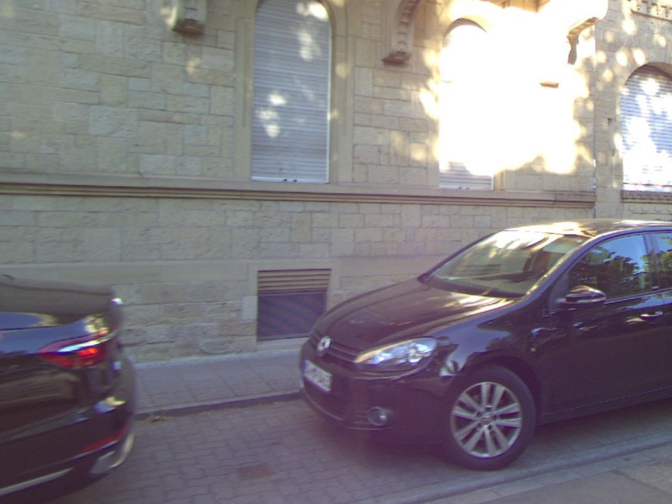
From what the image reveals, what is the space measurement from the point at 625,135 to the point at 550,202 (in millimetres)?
2391

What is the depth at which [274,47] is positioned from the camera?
23.8 ft

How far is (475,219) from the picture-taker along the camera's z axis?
26.1ft

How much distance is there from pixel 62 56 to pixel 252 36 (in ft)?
6.06

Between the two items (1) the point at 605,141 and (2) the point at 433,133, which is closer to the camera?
(2) the point at 433,133

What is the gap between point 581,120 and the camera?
849 cm

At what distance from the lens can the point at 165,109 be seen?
6.66 meters

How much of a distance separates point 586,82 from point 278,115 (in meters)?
4.29

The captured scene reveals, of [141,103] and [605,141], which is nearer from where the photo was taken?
[141,103]

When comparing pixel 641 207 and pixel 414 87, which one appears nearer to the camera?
pixel 414 87

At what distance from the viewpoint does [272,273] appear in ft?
23.3

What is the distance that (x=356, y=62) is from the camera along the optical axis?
731cm

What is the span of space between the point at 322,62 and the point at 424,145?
1496 millimetres

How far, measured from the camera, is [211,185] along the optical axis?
6.77 m

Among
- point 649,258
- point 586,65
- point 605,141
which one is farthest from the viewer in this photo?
point 605,141

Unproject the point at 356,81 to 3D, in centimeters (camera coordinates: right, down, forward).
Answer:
(23, -184, 730)

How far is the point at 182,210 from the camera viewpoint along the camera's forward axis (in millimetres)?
6797

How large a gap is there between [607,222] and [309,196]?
15.7 ft

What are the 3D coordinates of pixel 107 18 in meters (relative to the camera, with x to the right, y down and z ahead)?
(-2.11, -2.11, 6.44)

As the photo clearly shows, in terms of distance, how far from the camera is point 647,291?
15.0 feet

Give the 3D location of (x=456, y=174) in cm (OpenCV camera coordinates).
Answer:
(152, -93, 813)

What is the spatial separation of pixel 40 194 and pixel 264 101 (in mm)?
2288

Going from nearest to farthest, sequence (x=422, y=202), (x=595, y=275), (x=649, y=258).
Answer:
(x=649, y=258) → (x=595, y=275) → (x=422, y=202)
